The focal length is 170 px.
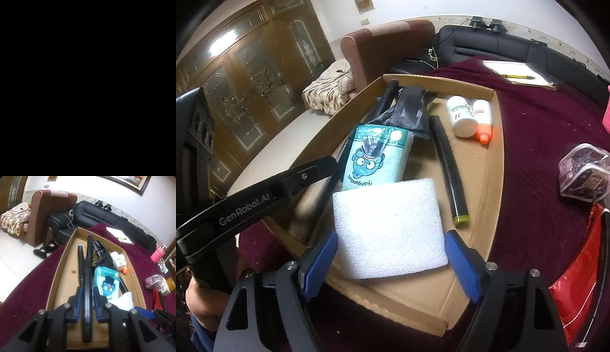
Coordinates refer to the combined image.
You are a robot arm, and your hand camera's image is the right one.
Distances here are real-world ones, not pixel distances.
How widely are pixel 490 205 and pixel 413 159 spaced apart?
0.094 metres

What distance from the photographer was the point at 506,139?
0.176m

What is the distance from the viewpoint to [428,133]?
0.159m

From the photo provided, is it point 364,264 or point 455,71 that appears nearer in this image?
point 364,264

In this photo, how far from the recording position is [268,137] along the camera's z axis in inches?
85.58

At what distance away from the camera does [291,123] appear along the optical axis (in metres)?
2.343

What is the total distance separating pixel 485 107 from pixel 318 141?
0.225 metres

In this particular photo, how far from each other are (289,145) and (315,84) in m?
0.966

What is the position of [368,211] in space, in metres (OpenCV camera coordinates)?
(-0.016, 0.018, 0.118)

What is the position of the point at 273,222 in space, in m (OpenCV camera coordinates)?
(-0.132, 0.040, 0.151)

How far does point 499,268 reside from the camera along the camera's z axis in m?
0.063

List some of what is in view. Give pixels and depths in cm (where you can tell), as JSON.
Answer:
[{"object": "shallow cardboard tray", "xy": [493, 173], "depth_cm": 13.1}, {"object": "white foam block", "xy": [390, 227], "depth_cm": 11.6}, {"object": "white bottle", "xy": [461, 116], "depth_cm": 16.5}, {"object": "small orange-tipped bottle", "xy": [482, 119], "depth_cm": 17.0}, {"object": "teal tissue pack", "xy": [377, 157], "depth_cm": 14.2}, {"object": "red packet", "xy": [575, 287]}]

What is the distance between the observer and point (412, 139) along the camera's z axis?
147 mm

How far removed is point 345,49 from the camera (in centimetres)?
86.9

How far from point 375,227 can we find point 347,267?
0.040m

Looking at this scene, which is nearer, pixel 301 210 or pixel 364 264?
pixel 364 264

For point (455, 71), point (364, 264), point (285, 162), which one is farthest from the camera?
point (285, 162)

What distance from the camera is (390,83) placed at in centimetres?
21.8
